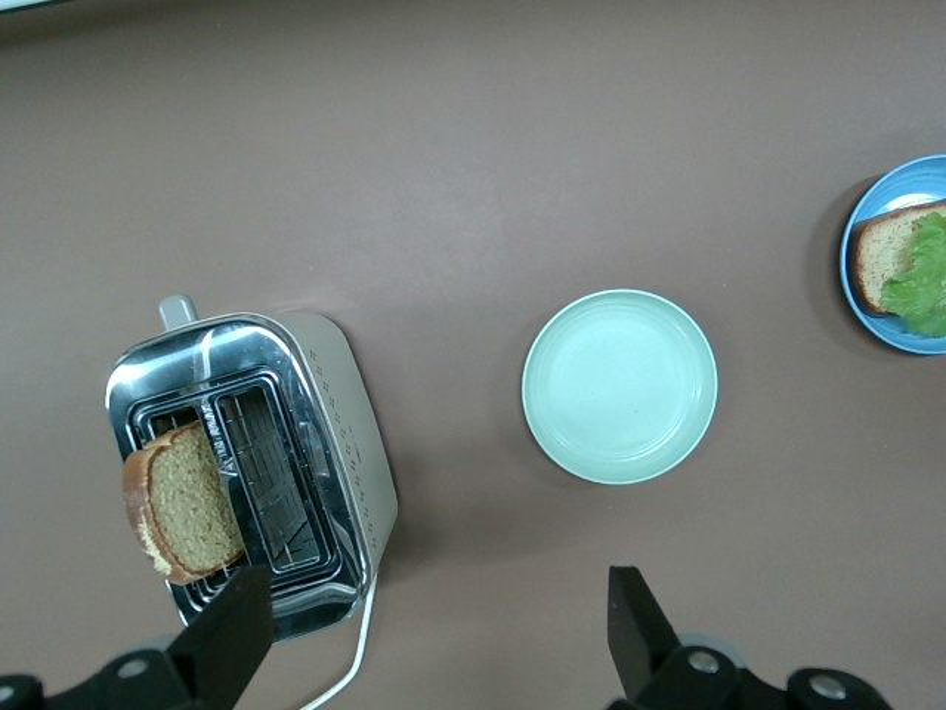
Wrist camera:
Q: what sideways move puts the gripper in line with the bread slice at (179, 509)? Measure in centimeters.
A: About 19.7 cm to the left, I think.
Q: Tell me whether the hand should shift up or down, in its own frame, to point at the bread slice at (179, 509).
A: It's down in the gripper's frame.
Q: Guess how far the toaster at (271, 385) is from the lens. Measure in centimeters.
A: 41.2 cm or so.
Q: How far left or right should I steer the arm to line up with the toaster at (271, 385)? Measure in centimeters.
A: 13.9 cm to the left.
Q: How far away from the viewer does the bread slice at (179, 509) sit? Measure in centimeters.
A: It's roughly 39.4 cm from the lens.
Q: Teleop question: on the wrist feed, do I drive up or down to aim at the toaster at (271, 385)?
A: Go up to aim at the toaster at (271, 385).
